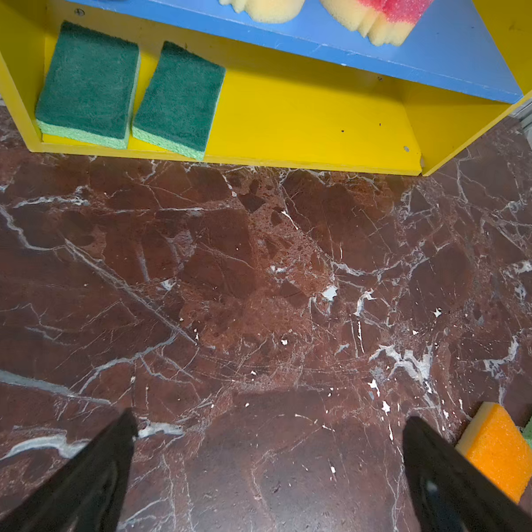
### What sign is the orange sponge at pixel 492,444's horizontal offset from centre if rightward counts as positive, negative or positive?
positive

### Sweeping across the picture rightward, which of the green sponge at pixel 84,109 or the orange sponge at pixel 492,444 gets touched first?
the green sponge

### If the blue board at pixel 447,56 were pushed sideways toward the image's middle, would it go left or right?
left

